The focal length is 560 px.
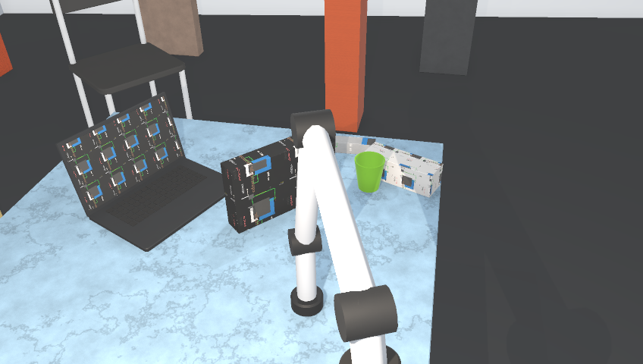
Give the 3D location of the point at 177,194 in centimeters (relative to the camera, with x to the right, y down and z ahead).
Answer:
(-39.0, 3.4, 152.1)

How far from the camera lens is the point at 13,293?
4.098 feet

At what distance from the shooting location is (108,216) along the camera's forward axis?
1.448 meters

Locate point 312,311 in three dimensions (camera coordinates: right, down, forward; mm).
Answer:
(-20, 270, 1171)

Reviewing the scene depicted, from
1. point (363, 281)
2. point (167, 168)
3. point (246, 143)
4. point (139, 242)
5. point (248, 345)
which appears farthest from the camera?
point (246, 143)

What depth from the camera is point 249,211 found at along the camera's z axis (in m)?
1.389

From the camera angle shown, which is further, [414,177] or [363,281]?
[414,177]

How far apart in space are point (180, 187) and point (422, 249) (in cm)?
67.8

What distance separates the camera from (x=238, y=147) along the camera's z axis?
1739mm

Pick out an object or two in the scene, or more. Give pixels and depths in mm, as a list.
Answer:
- laptop (139, 174): 1553 mm
- box (409, 170): 1508 mm
- cup (369, 175): 1495 mm

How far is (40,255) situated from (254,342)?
1.967 ft

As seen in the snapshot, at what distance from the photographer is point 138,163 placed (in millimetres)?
1545

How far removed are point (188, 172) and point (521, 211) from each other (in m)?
1.565

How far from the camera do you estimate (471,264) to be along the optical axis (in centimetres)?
223.1

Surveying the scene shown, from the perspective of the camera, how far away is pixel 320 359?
1096 millimetres

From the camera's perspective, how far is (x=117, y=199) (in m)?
1.509

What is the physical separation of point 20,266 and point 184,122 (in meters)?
0.727

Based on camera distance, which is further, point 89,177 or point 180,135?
point 180,135
